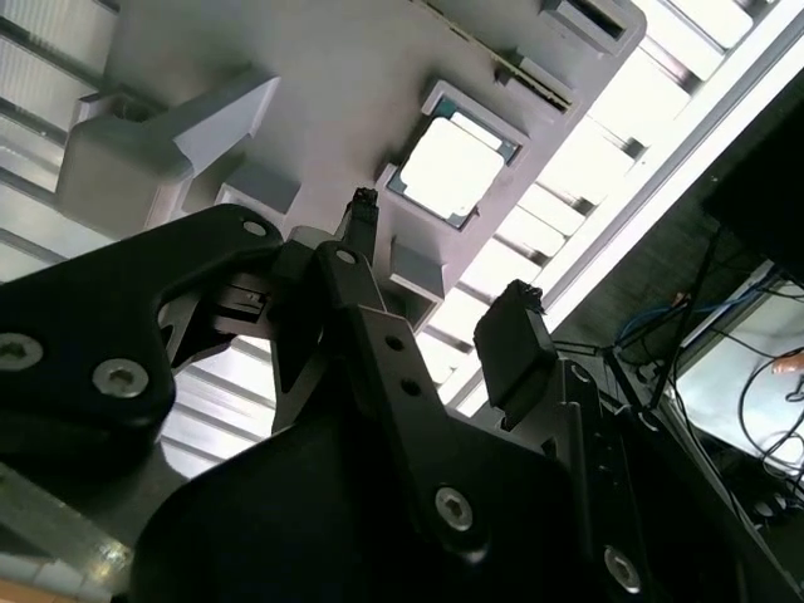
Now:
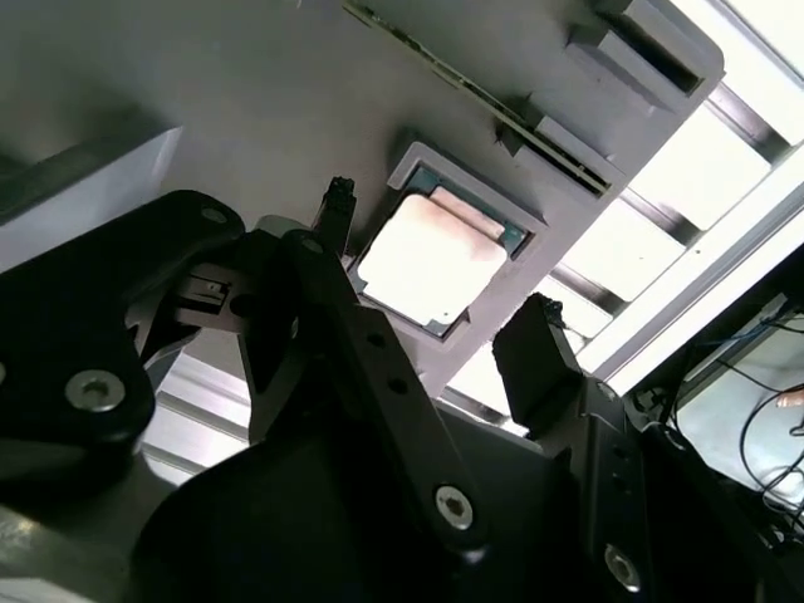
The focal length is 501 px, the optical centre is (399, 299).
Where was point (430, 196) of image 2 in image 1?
[450, 119]
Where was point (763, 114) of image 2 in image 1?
[682, 60]
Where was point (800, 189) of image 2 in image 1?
[714, 113]
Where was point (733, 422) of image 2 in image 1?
[731, 389]
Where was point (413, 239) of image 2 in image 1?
[439, 150]
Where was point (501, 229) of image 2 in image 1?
[499, 142]
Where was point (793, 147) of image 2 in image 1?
[704, 82]
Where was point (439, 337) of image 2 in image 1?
[457, 228]
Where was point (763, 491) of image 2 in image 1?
[763, 457]
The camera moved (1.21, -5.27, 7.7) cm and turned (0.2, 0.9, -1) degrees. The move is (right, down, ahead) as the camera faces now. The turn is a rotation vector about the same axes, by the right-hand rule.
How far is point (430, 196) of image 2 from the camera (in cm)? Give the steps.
Same point in image 1: (450, 119)
Lens distortion: small
Without the rotation = (450, 119) rotated by (-0.2, -0.9, 1) degrees = (445, 122)
Parallax in y = 122 - 196 = -74 px
Pixels from centre = 122 - 299 = -177 px
Depth = (focal length * move down - pixels from centre * move ahead) / parallax = (501 * (-5.27) - (-177) * 7.7) / (-74) = (-2640.27 - (-1362.9)) / (-74) = -1277.37 / (-74) = 17.3 cm
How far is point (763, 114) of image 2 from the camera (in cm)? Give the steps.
Same point in image 1: (682, 60)
Lens distortion: small
Without the rotation = (682, 60) rotated by (-0.2, -0.9, 1) degrees = (675, 69)
Parallax in x = 675 - 763 = -88 px
Pixels from centre = 675 - 399 = 276 px
Depth = (focal length * move right - pixels from centre * move ahead) / parallax = (501 * 1.21 - 276 * 7.7) / (-88) = (606.21 - 2125.2) / (-88) = -1518.99 / (-88) = 17.3 cm
